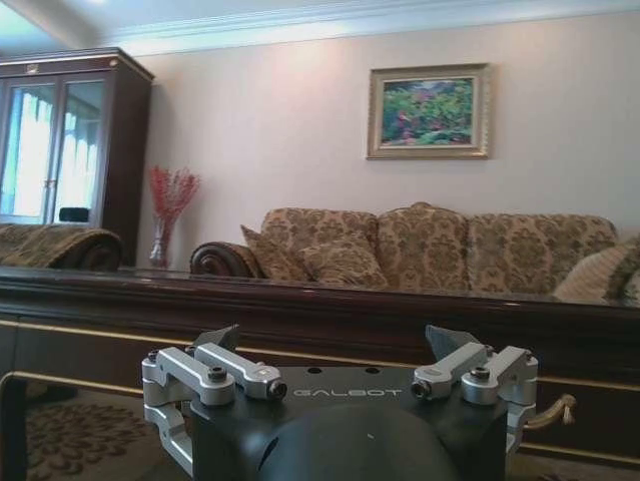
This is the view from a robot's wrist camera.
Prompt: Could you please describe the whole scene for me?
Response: This is a living room with patterned, upholstered seating along a pale wall, where a gold-framed painting hangs. A dark wooden cabinet with glass doors stands at the left, near a vase of red branches. In the foreground, a dark gripper with silver linkages faces a dark wooden table with gold-coloured trim.

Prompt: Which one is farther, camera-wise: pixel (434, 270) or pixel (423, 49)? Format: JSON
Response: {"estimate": "pixel (423, 49)"}

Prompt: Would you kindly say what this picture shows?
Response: It shows a robot gripper in front of a dark wooden table in a traditionally furnished living room.

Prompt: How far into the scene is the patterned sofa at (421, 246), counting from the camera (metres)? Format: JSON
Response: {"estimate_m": 2.3}

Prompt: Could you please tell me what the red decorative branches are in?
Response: The red branches are in a vase.

